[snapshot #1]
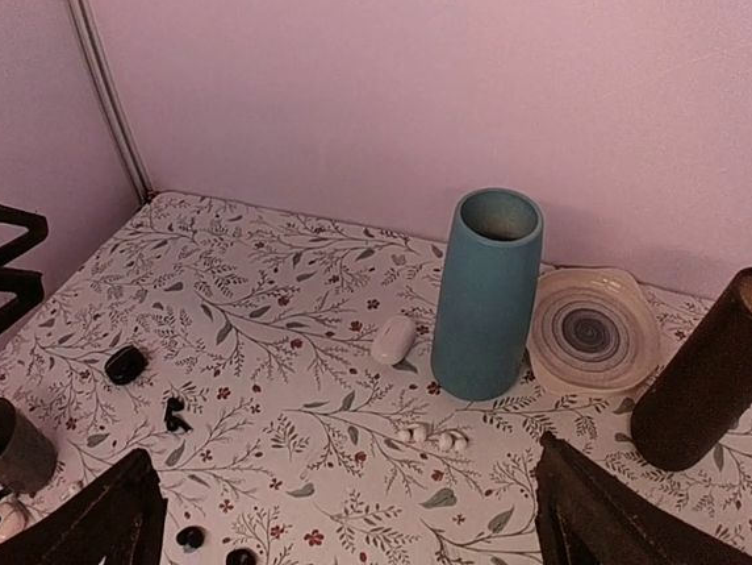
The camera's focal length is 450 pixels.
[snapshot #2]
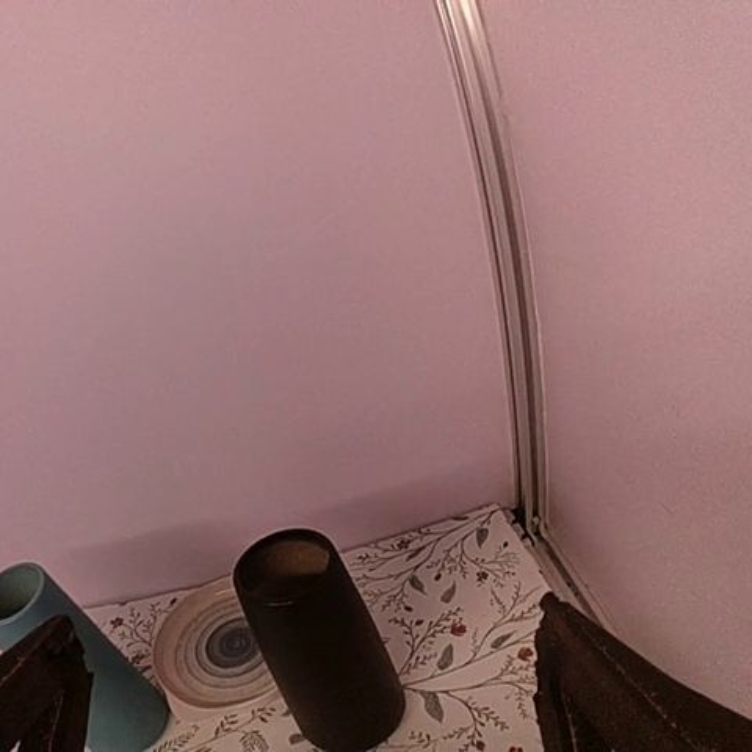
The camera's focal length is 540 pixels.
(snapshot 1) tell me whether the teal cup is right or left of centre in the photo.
right
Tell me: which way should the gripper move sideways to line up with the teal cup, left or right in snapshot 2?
left
